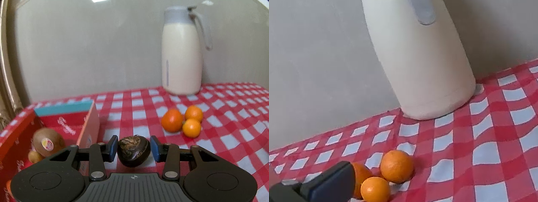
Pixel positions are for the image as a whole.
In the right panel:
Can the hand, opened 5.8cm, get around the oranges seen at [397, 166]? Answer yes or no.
yes

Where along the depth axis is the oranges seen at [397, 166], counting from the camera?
Roughly 0.34m.

